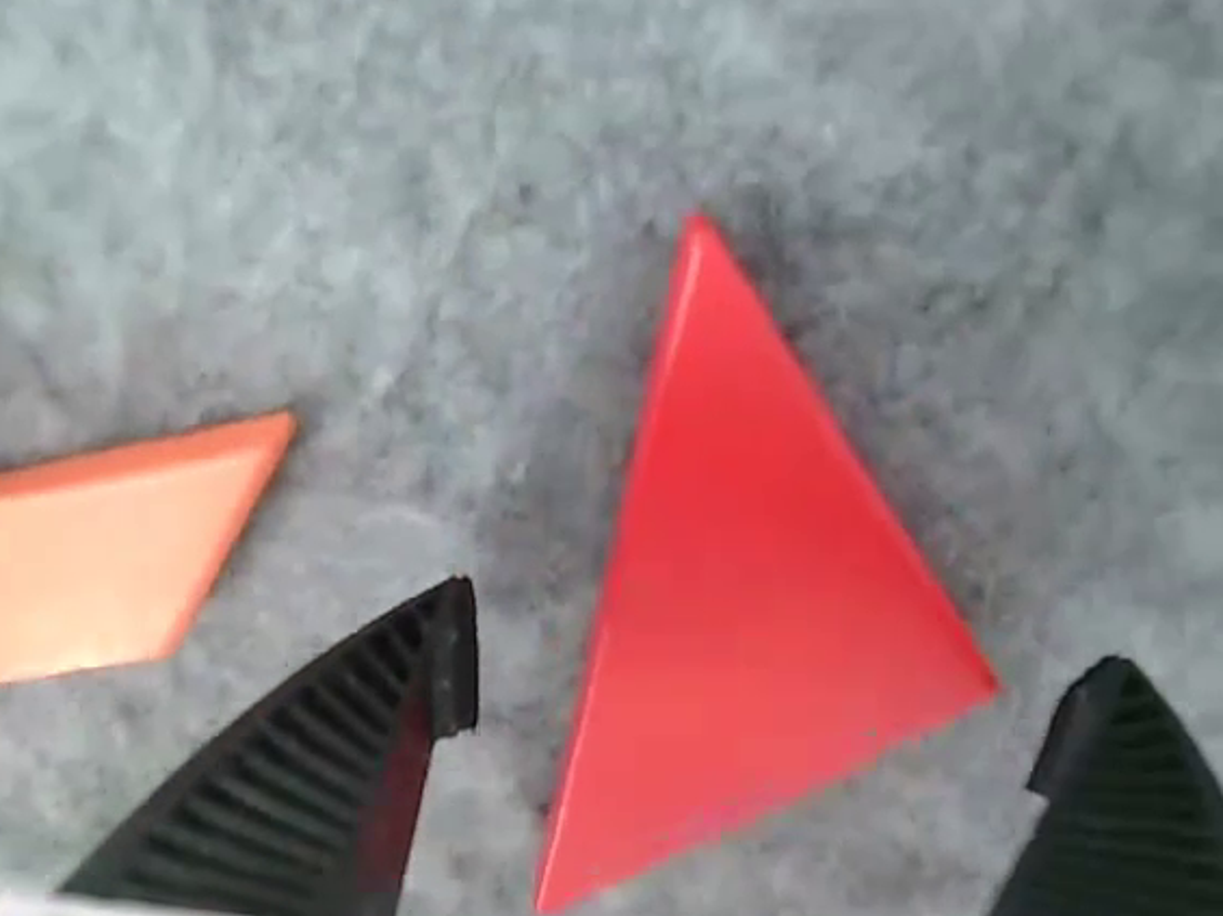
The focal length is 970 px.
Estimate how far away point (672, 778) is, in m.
0.12
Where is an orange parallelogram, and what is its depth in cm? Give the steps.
Pixel: (81, 561)
Opposite edges: (48, 463), (91, 665)
Apparent size = √((91 − 48)² + (665 − 463)²) = 207 px
Actual size ≈ 2.6 cm
Distance = focal length × actual size / apparent size = 970 × 2.6 / 207 = 12.2 cm
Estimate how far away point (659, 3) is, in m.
0.09
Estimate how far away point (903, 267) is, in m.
0.10
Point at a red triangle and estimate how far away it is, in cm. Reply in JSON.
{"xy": [778, 637], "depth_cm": 11.4}
